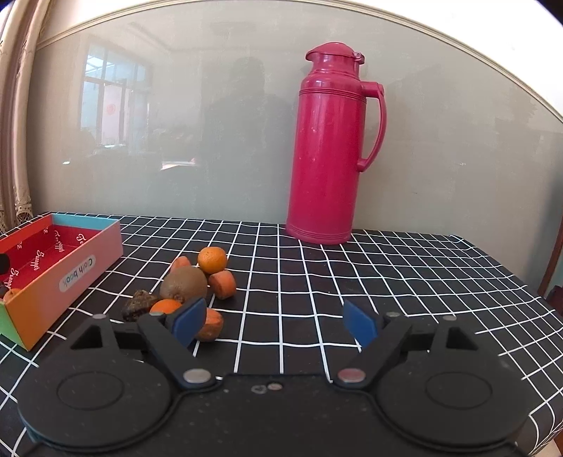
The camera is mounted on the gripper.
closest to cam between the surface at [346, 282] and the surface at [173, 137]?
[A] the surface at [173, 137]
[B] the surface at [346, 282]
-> [B]
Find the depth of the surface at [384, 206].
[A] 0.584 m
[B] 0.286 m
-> [A]
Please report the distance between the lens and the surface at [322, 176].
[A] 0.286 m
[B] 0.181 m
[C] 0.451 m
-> [C]
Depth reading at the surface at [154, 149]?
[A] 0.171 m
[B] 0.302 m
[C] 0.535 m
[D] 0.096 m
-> [C]
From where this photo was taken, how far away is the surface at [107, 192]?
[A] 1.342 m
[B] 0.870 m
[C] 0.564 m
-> [C]
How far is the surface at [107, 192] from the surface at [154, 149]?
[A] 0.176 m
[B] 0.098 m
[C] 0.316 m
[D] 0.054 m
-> [A]
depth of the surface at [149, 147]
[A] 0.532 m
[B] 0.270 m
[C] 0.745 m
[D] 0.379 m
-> [A]
